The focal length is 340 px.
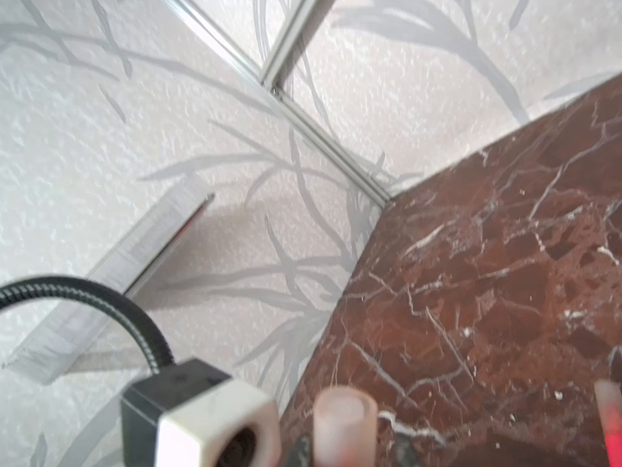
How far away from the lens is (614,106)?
15.30 inches

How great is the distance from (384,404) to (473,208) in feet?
1.00

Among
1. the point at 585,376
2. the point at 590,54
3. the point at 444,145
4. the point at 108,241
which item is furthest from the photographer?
the point at 444,145

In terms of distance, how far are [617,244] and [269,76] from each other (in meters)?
0.70

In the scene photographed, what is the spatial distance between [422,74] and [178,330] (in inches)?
24.77

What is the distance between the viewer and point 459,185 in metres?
0.59

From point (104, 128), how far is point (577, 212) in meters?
0.76

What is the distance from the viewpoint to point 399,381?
414mm

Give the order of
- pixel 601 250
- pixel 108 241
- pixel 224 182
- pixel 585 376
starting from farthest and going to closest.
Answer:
pixel 224 182
pixel 108 241
pixel 601 250
pixel 585 376

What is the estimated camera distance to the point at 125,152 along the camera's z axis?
0.69 m

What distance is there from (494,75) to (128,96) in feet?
2.20

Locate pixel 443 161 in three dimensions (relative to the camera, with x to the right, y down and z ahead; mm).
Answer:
(285, -142, 704)

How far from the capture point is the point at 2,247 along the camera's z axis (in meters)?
0.58

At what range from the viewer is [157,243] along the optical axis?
1.884 feet

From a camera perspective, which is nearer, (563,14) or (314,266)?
(563,14)

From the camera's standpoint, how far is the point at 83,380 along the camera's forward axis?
0.58 m

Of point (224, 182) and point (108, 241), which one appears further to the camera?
point (224, 182)

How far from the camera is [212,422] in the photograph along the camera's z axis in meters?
0.10

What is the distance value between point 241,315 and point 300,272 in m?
0.16

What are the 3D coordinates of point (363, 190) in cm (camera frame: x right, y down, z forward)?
(14.2, -10.4, 88.9)

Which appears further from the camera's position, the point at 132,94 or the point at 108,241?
the point at 132,94

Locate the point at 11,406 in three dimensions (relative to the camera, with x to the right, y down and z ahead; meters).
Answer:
(-0.442, 0.244, 0.542)

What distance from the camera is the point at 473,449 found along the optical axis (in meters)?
0.28
